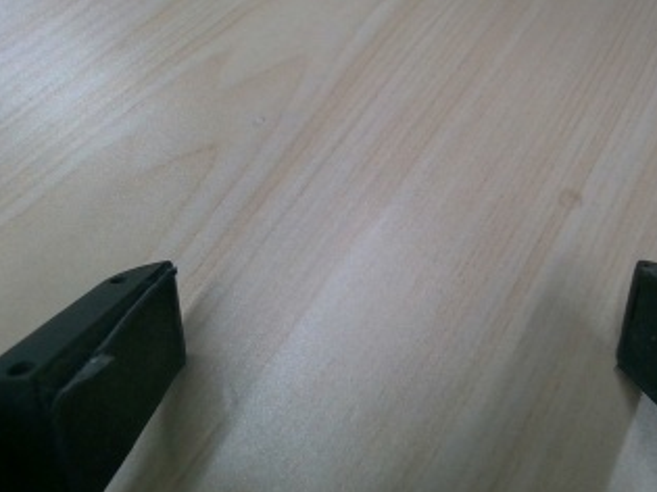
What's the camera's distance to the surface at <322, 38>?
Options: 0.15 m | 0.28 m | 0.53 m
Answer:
0.15 m
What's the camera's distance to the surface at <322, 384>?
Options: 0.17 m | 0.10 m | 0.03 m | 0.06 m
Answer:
0.10 m
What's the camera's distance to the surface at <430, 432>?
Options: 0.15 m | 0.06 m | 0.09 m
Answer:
0.09 m
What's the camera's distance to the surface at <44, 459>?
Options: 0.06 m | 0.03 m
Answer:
0.06 m
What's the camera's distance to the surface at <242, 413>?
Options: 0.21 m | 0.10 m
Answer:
0.10 m
